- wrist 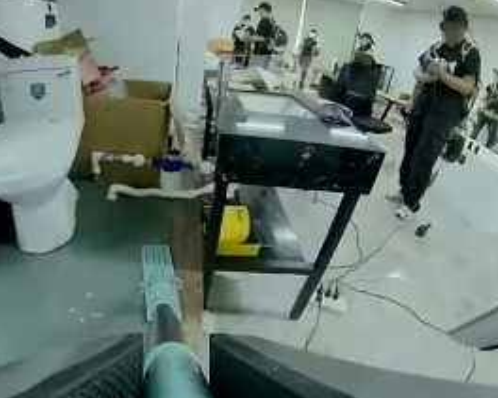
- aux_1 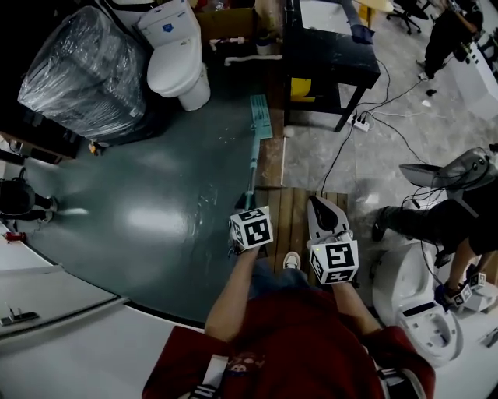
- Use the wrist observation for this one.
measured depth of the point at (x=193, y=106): 2.86 m.
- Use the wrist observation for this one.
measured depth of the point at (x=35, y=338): 0.70 m.
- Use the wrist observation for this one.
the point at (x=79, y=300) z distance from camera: 0.88 m.
